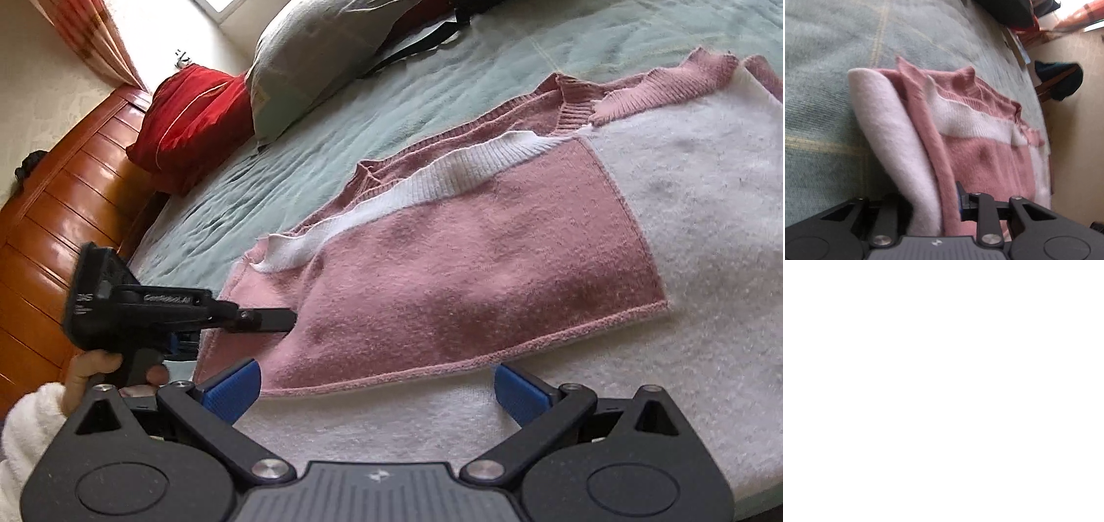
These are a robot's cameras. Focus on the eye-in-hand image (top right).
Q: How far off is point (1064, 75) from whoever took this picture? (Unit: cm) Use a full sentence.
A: Measured from the camera, point (1064, 75) is 119.1 cm away.
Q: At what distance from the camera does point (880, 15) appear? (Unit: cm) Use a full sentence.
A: The distance from the camera to point (880, 15) is 16.1 cm.
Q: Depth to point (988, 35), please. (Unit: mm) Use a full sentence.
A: Point (988, 35) sits 450 mm from the camera.
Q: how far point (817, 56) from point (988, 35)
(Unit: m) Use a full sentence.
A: distance from point (817, 56) to point (988, 35) is roughly 0.455 m
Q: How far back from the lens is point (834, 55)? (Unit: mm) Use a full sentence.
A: Looking through the camera, point (834, 55) is about 110 mm away.
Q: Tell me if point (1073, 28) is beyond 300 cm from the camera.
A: no
